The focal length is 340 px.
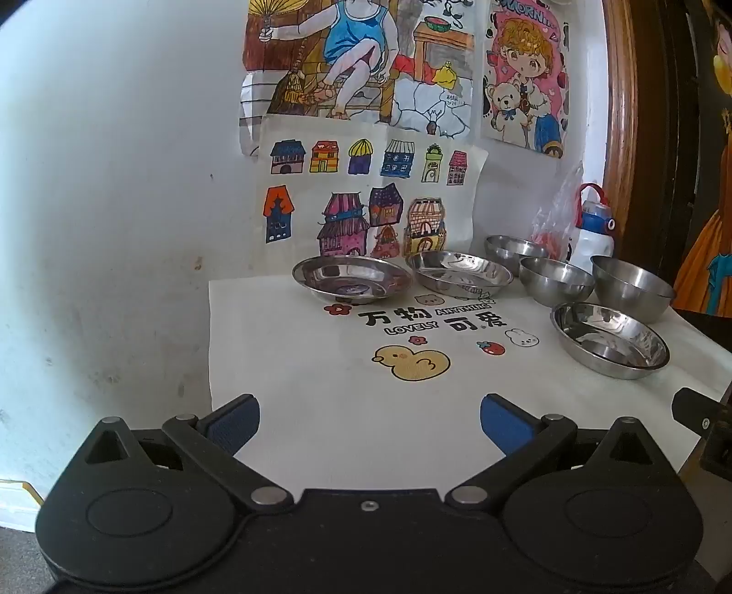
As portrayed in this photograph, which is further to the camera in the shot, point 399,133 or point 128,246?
point 399,133

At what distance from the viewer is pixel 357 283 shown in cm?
48.9

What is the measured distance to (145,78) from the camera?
0.972ft

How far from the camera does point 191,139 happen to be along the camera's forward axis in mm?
369

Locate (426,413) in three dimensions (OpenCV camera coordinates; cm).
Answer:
(4.5, 7.8, 25.9)

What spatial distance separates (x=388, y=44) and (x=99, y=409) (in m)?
0.780

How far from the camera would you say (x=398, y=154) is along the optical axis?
0.494m

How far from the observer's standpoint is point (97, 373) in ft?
1.422

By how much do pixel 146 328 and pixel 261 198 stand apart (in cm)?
26.6

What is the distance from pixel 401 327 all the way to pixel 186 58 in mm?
459

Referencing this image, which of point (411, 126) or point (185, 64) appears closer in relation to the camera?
point (185, 64)

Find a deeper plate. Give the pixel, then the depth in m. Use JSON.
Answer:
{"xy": [459, 273], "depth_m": 0.532}

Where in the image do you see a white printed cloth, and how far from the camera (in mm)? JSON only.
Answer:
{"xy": [298, 366], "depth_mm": 304}

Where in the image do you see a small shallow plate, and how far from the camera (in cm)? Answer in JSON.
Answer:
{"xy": [351, 278], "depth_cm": 50.0}

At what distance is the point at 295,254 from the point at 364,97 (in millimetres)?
263

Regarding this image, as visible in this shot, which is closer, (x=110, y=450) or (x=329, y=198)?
(x=110, y=450)

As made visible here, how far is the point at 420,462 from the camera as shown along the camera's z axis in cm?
21.3

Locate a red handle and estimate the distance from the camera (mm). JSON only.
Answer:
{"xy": [578, 196], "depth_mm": 568}

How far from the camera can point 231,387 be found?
10.55 inches

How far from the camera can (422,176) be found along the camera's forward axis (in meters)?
0.529

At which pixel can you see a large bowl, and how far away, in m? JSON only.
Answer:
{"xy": [634, 288], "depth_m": 0.385}

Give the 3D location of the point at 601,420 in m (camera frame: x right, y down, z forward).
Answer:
(0.209, 0.095, 0.246)

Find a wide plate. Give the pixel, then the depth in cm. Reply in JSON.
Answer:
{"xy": [610, 339], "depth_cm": 37.8}
